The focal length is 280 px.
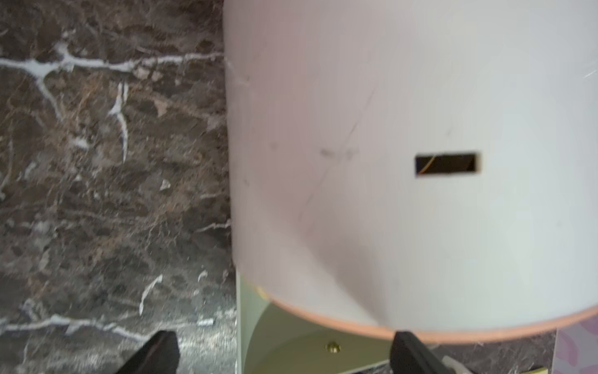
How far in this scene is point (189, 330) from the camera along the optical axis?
0.30 metres

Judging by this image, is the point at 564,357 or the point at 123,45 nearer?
the point at 123,45

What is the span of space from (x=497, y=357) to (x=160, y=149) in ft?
2.08

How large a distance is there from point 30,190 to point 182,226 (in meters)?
0.14

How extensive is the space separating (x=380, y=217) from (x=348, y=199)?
0.01m

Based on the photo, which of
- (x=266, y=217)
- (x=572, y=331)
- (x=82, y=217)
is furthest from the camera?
(x=572, y=331)

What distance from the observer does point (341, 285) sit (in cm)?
11.3

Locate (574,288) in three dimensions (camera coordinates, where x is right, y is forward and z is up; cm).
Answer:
(10.3, 10.9, -3.6)

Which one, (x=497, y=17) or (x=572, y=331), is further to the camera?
(x=572, y=331)

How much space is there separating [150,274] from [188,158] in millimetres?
121

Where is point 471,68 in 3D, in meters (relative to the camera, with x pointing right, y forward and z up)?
(0.059, 0.099, 0.038)

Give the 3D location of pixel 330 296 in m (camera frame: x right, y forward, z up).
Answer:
(0.012, 0.115, -0.043)

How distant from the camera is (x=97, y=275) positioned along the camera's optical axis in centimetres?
26.2

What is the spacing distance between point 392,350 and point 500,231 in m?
0.06

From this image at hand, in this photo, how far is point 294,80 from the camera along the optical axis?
118 millimetres

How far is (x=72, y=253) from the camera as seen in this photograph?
253mm

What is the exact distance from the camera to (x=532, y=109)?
10.1 cm

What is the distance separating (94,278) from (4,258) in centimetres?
7.4

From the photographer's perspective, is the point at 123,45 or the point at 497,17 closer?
the point at 497,17

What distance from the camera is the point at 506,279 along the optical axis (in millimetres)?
102

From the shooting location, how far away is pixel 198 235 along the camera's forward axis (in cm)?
29.8

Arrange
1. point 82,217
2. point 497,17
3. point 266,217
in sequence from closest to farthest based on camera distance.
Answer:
point 497,17 < point 266,217 < point 82,217

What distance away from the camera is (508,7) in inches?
3.91
